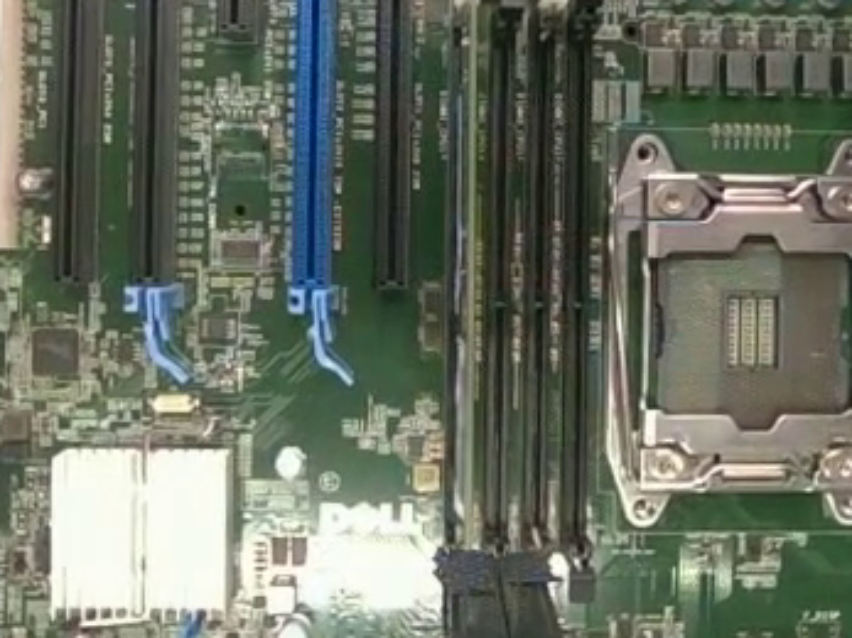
Query: With image x growing to the right, if the target is the CPU socket and the gripper is at the heatsink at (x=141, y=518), is the error (target x minus gripper x) positive or negative?
Result: positive
Query: Going from the bottom of the image toward the top, which do you get to later: the CPU socket or the heatsink?
Result: the CPU socket
Query: The arm sets a ruler down so it separates the heatsink from the CPU socket. Which side of the ruler is the heatsink on in the image, right or left?
Result: left
Query: Suppose the image is rotated 180 degrees. Which of the heatsink or the CPU socket would end up nearer the bottom edge?
Result: the CPU socket
